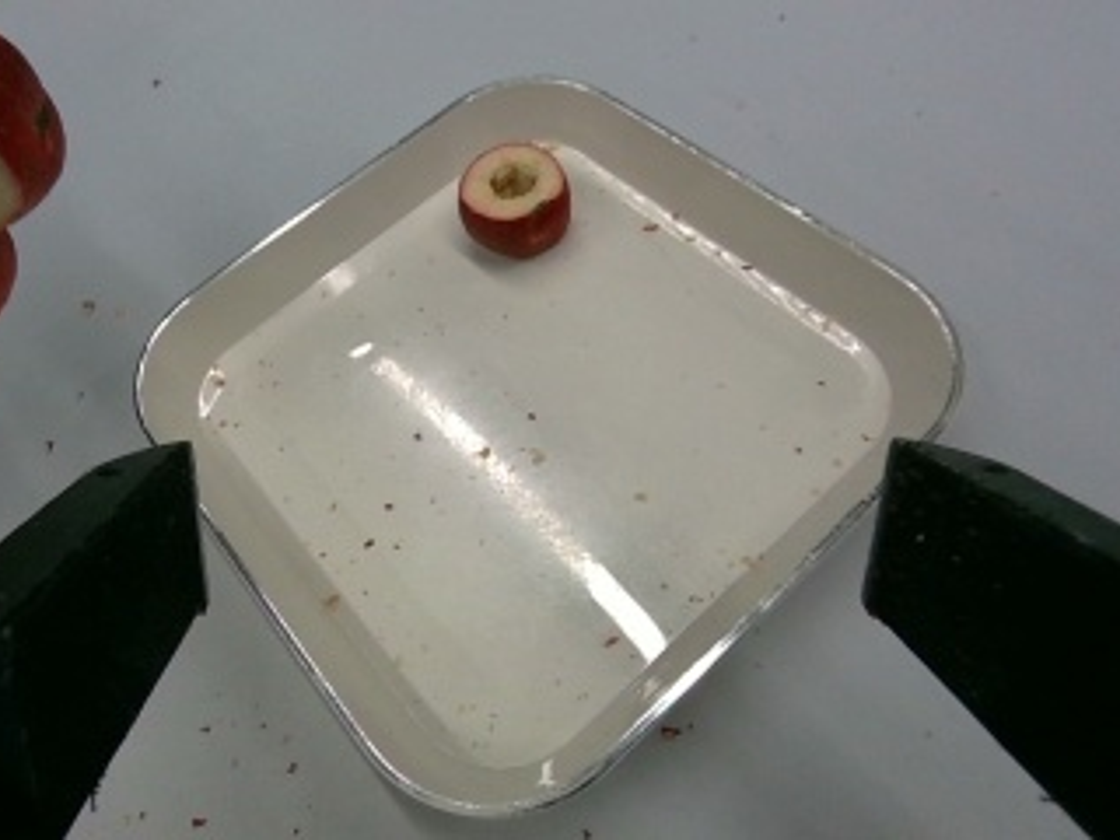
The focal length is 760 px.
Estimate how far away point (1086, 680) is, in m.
0.067
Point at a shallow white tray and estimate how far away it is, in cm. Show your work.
Position in the image: (540, 453)
Edges: (289, 643), (749, 182)
Size in pixels = √((749 − 289)² + (643 − 182)²) = 651 px
True size ≈ 15.1 cm
Depth = focal length × true size / size in pixels = 760 × 15.1 / 651 = 17.6 cm
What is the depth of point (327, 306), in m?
0.210
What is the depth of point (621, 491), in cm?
17.0
